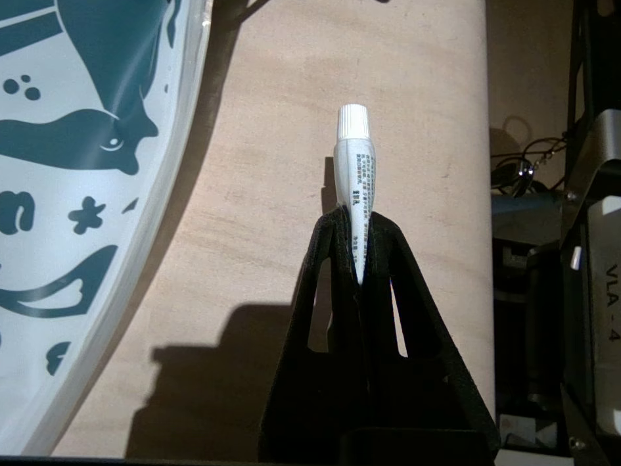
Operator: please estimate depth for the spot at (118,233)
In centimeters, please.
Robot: about 14.5 cm
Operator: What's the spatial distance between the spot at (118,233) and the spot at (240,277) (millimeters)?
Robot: about 43 mm
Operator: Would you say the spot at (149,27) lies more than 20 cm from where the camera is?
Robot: no
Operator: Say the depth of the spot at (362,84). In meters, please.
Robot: about 0.180 m
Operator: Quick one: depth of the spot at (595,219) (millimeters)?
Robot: about 377 mm
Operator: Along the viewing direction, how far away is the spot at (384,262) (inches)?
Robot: about 4.3 in
